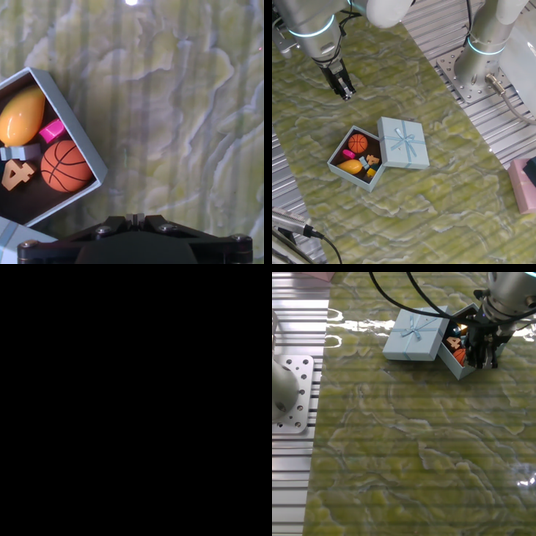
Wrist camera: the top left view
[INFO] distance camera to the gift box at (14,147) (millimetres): 399
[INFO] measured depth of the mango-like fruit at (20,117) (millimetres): 386
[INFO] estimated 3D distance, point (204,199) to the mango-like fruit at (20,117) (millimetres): 250
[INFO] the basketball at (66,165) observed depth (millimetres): 365
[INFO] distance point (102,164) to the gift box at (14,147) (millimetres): 105
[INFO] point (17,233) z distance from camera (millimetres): 349
